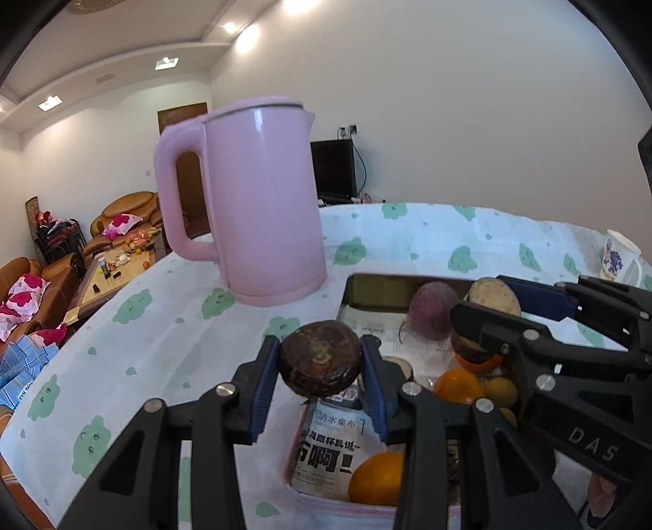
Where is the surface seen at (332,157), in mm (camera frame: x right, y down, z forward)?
(95, -904, 1695)

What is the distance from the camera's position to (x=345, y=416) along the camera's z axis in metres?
0.153

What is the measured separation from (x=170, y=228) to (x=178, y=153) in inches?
3.28

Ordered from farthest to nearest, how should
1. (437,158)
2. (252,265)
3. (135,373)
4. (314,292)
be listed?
(437,158), (314,292), (252,265), (135,373)

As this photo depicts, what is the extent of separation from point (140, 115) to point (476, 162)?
171.38 inches

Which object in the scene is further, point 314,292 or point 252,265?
point 314,292

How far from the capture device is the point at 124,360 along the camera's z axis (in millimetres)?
194

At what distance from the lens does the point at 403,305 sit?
24.2cm

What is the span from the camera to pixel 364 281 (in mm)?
236

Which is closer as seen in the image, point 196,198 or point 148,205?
point 148,205

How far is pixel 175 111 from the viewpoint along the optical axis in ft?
9.334

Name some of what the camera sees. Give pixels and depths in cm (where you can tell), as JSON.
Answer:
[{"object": "pink-rimmed tin box", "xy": [346, 298], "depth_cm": 24.4}, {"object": "dark brown round fruit", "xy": [320, 365], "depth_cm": 9.9}, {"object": "white mug", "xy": [615, 257]}, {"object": "tall pink kettle", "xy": [261, 196], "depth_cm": 23.6}, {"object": "purple fruit", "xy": [434, 310], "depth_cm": 19.4}]

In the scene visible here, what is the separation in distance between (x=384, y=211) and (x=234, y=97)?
3.432m

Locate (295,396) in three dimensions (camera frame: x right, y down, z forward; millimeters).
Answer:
(-18, 90, 177)

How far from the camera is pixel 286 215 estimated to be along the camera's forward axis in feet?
0.836

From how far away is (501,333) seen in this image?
0.269 ft

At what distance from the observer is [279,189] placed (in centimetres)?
24.1

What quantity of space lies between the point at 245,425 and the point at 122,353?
9.32 inches
